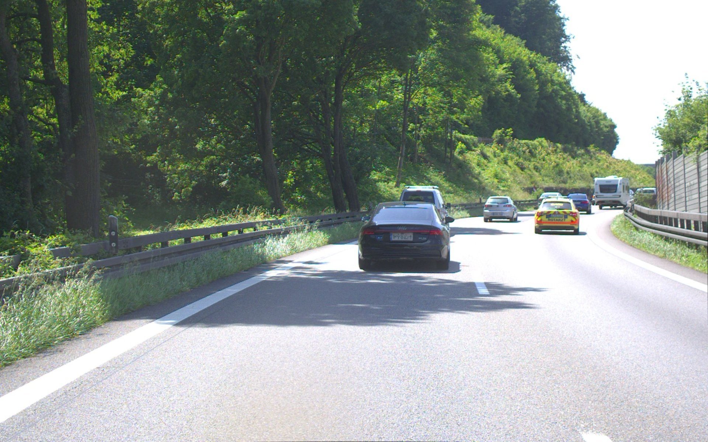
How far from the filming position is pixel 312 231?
35.5 meters

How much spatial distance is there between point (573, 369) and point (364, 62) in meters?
55.4

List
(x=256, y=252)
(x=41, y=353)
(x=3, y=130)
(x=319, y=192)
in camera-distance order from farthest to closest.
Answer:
(x=319, y=192), (x=256, y=252), (x=3, y=130), (x=41, y=353)

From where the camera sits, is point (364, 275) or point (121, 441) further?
point (364, 275)

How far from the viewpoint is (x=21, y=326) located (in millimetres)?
11849

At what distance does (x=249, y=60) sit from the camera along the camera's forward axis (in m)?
45.3

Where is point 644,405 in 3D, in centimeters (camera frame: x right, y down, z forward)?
(224, 143, 964)

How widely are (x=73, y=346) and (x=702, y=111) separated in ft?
173

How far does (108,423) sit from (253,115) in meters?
41.8

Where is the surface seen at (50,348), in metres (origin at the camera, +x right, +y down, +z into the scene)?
(-2.89, 1.26, 12.11)

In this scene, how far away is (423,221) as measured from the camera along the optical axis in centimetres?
2484

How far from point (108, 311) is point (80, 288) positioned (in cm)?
109

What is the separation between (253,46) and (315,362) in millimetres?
34199

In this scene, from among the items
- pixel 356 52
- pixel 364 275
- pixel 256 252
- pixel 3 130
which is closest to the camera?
pixel 3 130

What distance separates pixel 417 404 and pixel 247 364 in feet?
8.46

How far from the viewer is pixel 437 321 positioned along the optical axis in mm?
15536

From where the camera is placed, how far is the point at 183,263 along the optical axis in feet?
69.3

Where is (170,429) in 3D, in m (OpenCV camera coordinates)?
(-1.18, 1.38, 8.22)

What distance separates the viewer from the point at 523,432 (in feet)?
27.3

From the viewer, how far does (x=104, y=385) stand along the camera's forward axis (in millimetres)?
10127

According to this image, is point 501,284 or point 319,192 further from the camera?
point 319,192

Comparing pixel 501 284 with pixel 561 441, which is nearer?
pixel 561 441

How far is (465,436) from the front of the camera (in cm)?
808
